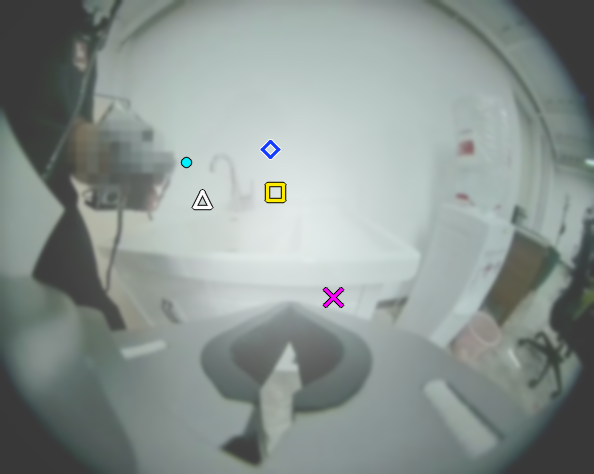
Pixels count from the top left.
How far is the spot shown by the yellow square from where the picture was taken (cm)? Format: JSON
{"result_cm": 67.6}
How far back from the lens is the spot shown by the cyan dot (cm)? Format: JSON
{"result_cm": 63.5}
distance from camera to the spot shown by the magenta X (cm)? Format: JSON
{"result_cm": 28.4}
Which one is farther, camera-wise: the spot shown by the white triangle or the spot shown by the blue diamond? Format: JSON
{"result": "spot shown by the white triangle"}
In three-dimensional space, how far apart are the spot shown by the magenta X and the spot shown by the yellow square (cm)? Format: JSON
{"result_cm": 54.8}
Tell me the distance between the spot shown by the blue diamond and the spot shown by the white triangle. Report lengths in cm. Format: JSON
{"result_cm": 47.5}
